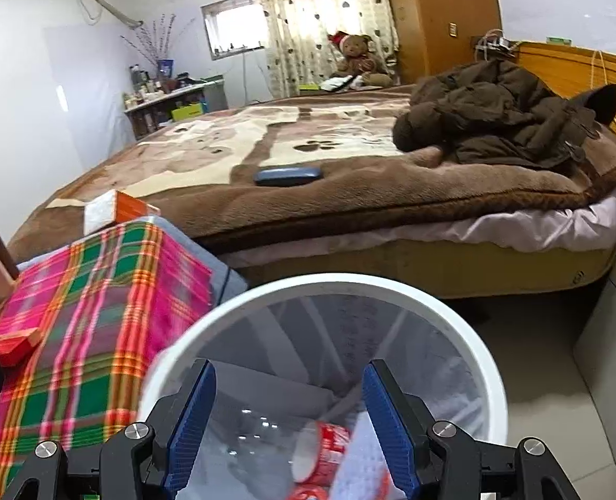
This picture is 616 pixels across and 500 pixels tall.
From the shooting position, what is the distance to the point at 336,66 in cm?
224.0

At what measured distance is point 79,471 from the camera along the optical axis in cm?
5.1

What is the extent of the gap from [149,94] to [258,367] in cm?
259.7

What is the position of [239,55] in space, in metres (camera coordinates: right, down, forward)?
(-0.513, -1.605, 2.268)

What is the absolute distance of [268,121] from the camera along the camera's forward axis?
1.282m

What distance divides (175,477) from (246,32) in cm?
283.0

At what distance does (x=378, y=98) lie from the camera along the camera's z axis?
1452 mm

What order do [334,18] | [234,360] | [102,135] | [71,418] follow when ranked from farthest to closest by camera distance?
[334,18], [102,135], [234,360], [71,418]

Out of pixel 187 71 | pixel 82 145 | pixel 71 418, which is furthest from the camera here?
pixel 187 71

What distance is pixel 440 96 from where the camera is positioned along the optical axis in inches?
29.18

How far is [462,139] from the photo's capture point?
65.6 cm

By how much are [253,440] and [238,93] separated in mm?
2676

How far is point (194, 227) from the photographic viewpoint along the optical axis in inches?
22.10

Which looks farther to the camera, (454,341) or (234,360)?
(234,360)

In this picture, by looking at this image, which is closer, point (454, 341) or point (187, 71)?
point (454, 341)

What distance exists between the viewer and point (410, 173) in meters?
0.547

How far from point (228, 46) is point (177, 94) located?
61.7 cm

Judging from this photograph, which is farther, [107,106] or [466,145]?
[107,106]

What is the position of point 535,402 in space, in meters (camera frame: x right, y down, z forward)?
(0.563, 0.343, 0.579)

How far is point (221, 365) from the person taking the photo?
259 mm

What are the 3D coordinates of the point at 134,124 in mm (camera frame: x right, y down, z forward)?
(-1344, -1043, 2195)

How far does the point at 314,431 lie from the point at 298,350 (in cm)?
8.1

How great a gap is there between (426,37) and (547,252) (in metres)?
1.551
